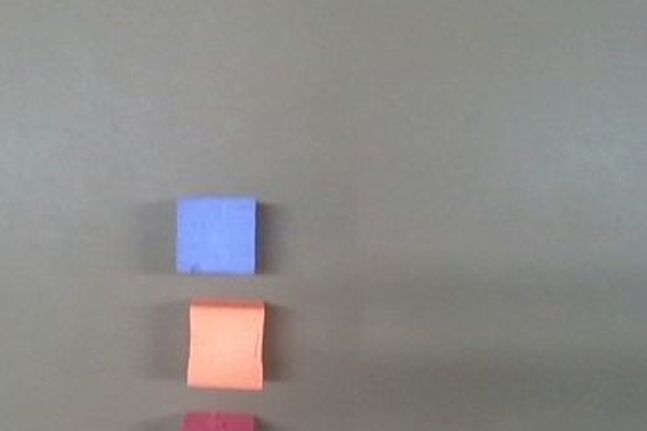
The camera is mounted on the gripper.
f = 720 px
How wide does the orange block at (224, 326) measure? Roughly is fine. 6cm
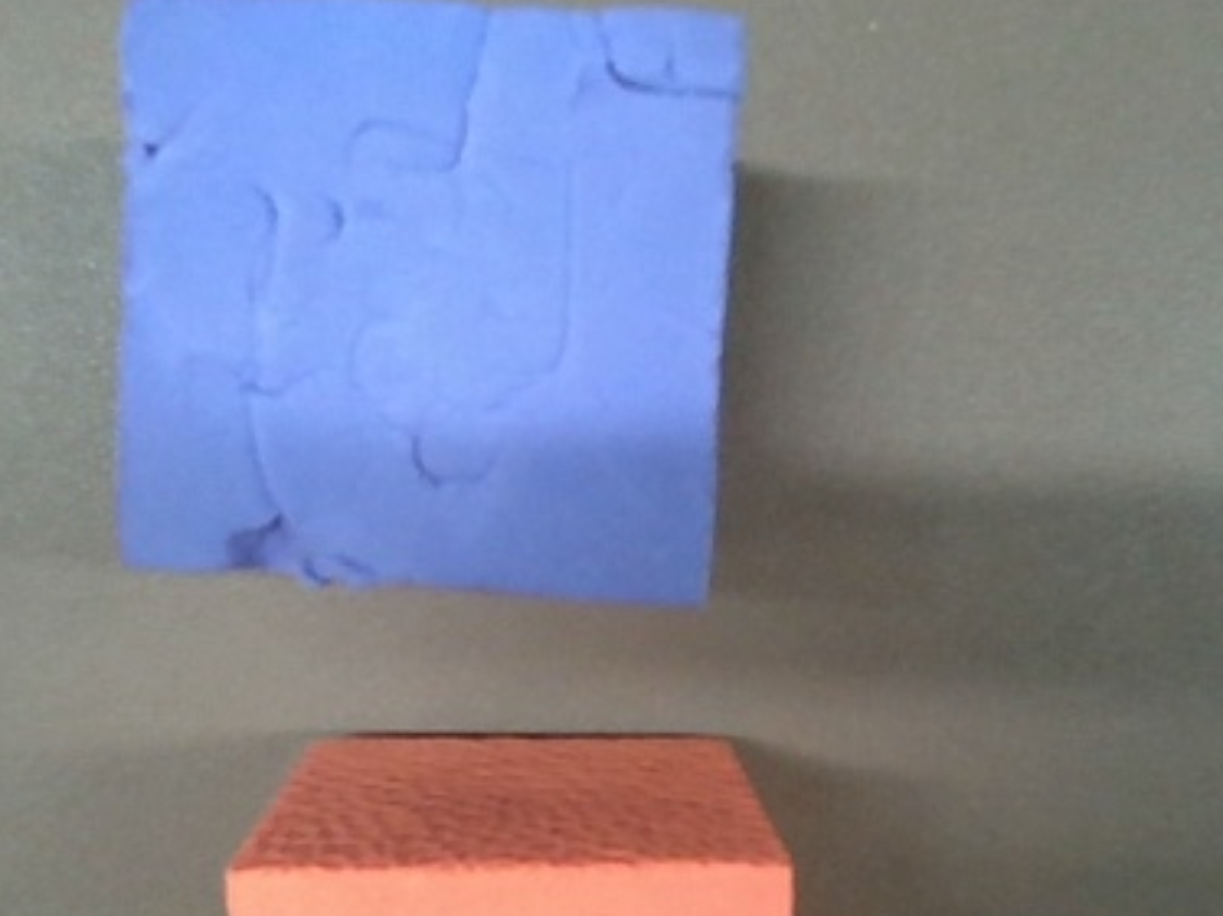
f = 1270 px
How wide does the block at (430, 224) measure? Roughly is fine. 6cm
